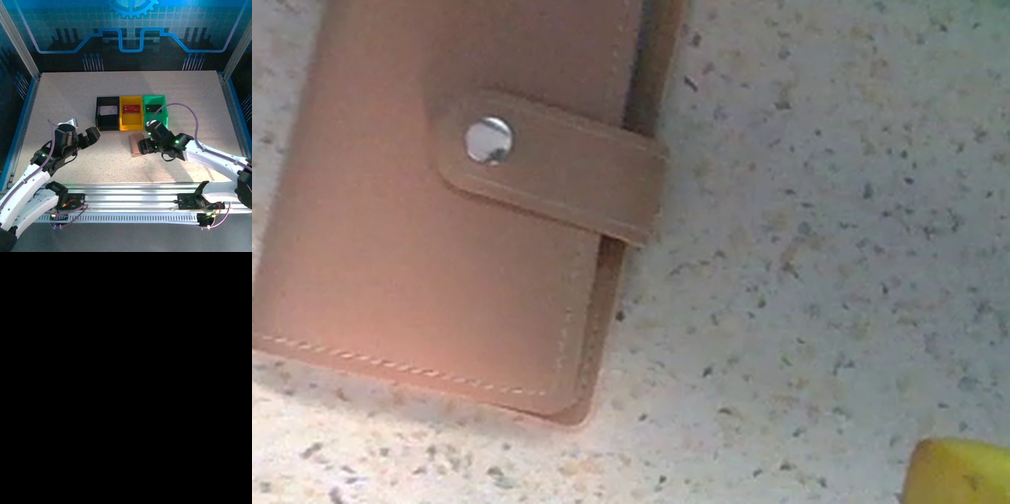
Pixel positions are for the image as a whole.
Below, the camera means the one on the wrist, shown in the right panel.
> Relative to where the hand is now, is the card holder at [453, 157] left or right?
Left
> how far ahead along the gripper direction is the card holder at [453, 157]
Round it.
9 cm
